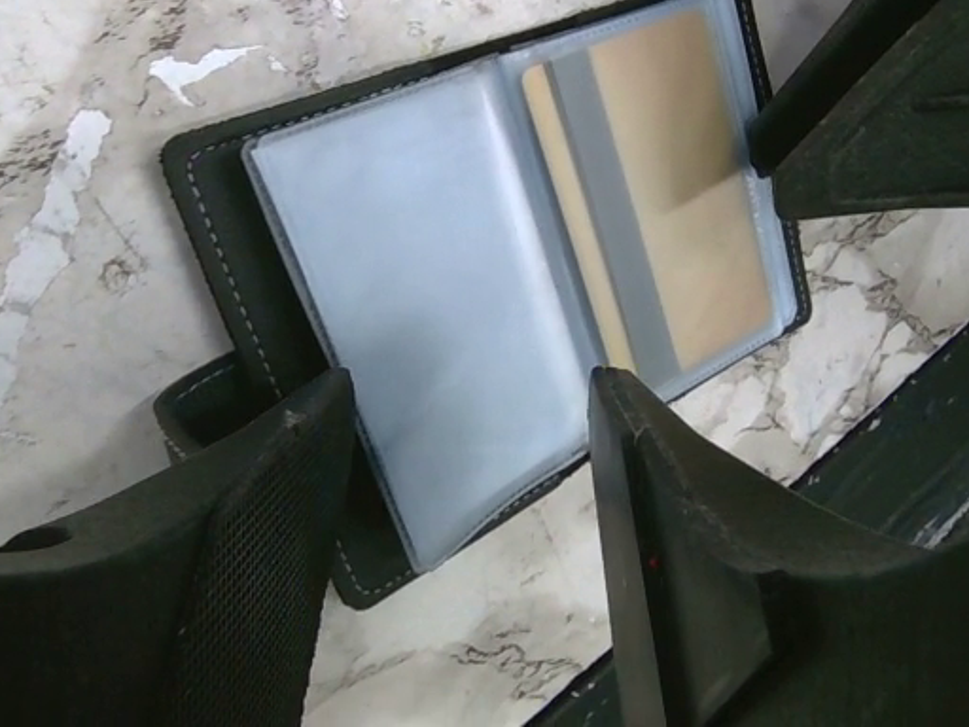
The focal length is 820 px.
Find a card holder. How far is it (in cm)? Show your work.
Position in the image: (589, 267)
Endpoints: (448, 58), (572, 467)
Size in the image = sqrt((572 - 448)^2 + (467 - 58)^2) = 427 px
Real size ≈ 9.9 cm
Depth = focal length * real size / size in the image = 820 * 9.9 / 427 = 19.0 cm
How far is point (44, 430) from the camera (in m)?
0.144
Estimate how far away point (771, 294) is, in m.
0.228
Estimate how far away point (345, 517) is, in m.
0.167
